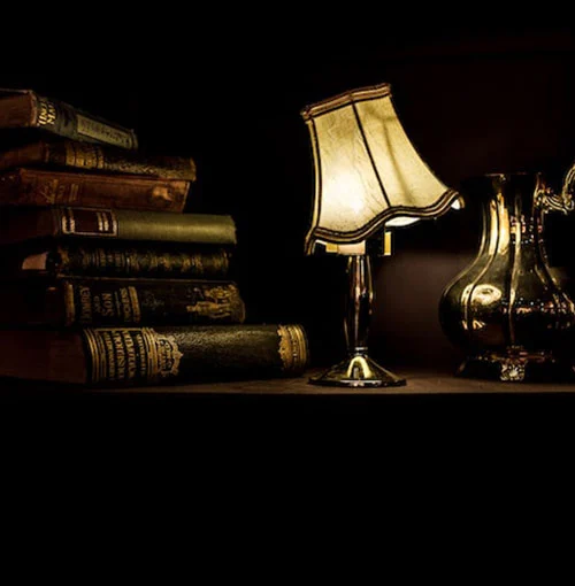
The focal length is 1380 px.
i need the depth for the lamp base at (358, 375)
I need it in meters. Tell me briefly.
Along the camera's viewing axis, the lamp base at (358, 375) is 1.46 meters out.
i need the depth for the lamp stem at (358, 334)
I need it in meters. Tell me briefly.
Along the camera's viewing axis, the lamp stem at (358, 334) is 1.51 meters out.
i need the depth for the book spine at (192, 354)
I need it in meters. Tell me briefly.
Along the camera's viewing axis, the book spine at (192, 354) is 1.44 meters out.
